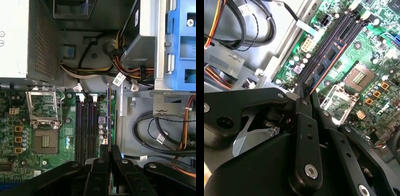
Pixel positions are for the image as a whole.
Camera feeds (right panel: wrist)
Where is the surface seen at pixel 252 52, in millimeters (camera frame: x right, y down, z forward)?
(-81, -74, 263)

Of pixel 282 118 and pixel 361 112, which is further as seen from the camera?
pixel 361 112

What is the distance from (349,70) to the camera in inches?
10.48

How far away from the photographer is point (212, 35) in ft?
0.618

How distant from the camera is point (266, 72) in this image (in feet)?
0.887

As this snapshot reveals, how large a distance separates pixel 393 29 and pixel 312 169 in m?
0.249

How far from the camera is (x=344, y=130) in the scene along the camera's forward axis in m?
0.113

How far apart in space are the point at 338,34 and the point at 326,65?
0.121 metres

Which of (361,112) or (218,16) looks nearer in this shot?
(218,16)

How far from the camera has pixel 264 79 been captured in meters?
0.267

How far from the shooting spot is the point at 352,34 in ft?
0.764

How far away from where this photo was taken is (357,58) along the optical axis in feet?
0.840

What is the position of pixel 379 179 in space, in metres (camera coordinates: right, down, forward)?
(0.041, 0.043, 0.085)

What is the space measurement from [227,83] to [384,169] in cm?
25.2

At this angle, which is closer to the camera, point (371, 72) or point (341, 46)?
point (341, 46)

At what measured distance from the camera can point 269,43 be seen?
258 mm

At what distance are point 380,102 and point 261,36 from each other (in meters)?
0.237

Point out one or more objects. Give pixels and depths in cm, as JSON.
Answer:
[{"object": "ram", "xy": [331, 55], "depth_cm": 13.3}]
